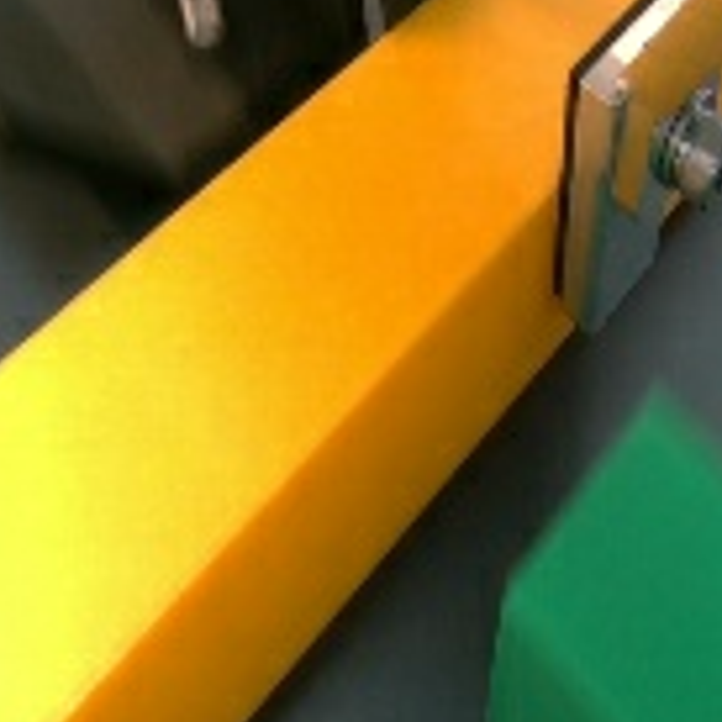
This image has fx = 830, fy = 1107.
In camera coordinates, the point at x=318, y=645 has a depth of 14 centimetres.
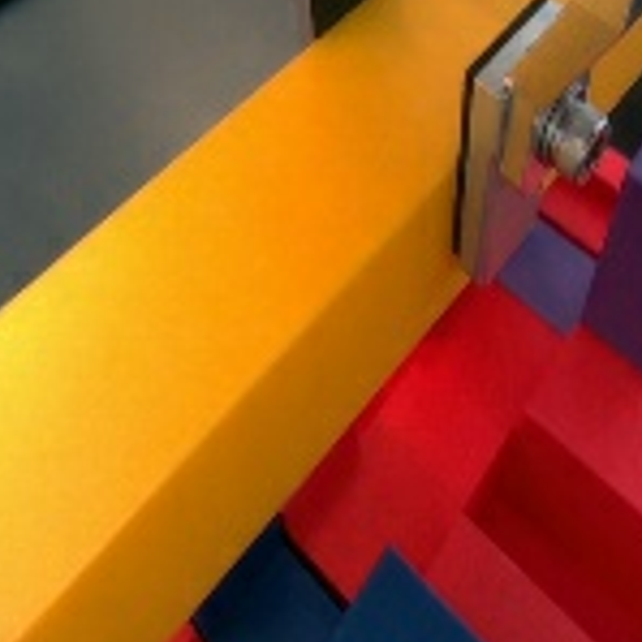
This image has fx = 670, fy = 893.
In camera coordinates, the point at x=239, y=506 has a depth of 11 centimetres.
